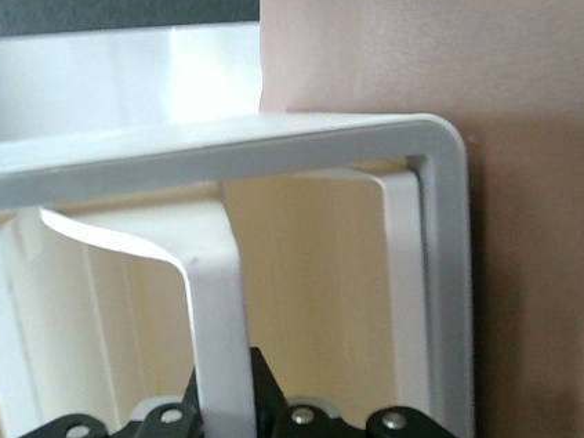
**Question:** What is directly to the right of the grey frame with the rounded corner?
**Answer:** A plain brownish-pink surface.

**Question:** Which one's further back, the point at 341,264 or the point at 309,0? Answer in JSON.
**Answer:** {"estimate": "point at 309,0"}

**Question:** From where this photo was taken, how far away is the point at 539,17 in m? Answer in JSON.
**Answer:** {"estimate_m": 0.145}

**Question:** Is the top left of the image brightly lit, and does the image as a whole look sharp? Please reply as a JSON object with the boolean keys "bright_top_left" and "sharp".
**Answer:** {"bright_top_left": true, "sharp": false}

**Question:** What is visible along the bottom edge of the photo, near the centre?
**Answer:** It is a black bracket-like part with round, light-coloured fasteners or holes.

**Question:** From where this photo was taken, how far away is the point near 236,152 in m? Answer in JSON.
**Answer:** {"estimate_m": 0.159}

